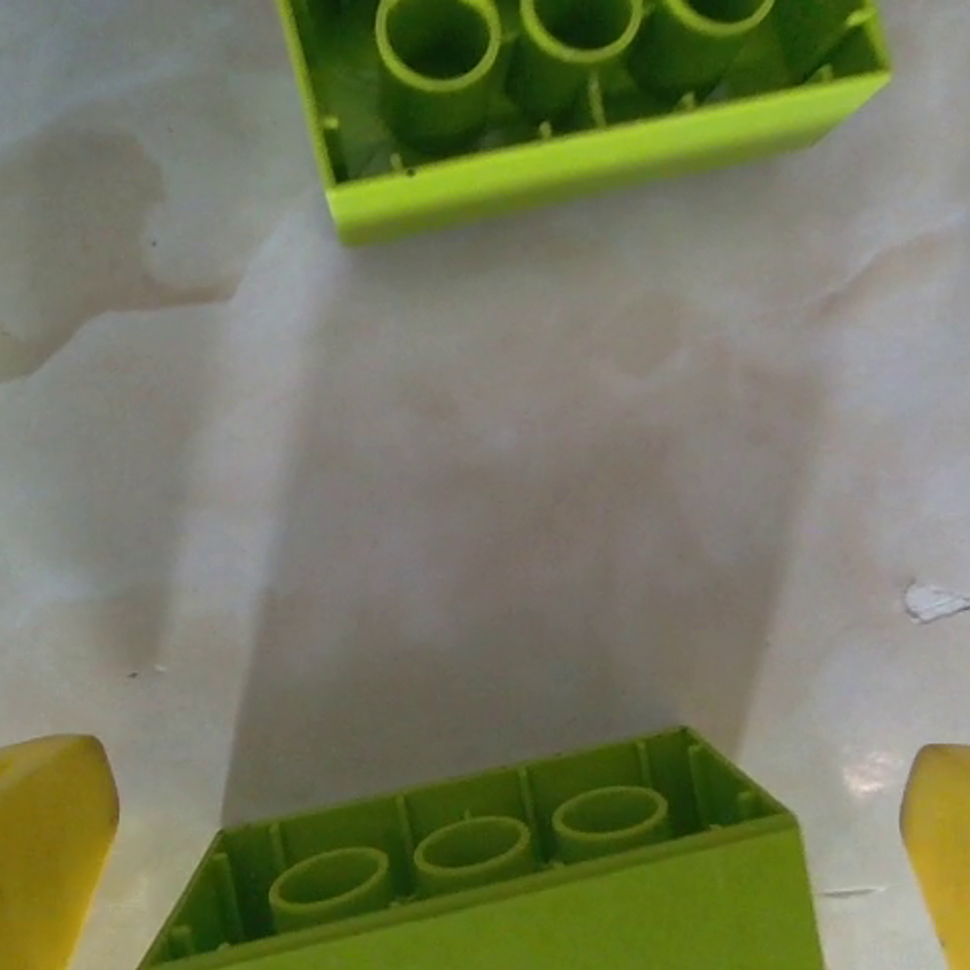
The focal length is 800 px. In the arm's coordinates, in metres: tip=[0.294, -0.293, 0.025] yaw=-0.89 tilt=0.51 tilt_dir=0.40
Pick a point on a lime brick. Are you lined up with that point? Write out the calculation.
Lime brick: at (536, 892)
Where the gripper would land: (508, 781)
Offset right in the image ≈ -0.001 m
Offset up in the image ≈ -0.004 m
Image right, in the arm's axes = (cos(yaw), sin(yaw)) = (cos(-0.89), sin(-0.89)) = (0.629, -0.777)
Image up, in the arm's axes = (-sin(yaw), cos(yaw)) = (0.777, 0.629)
Move = offset right × image right + offset up × image up = -0.001 × (0.629, -0.777) + (-0.004) × (0.777, 0.629) = (-0.004, -0.002) m
New position = tip + move = (0.294, -0.293) + (-0.004, -0.002) = (0.290, -0.295) m
Distance to move = √((-0.004)² + (-0.002)²) = 0.004 m
Lined up (within 0.02 m)? 0.004 < 0.02, so yes
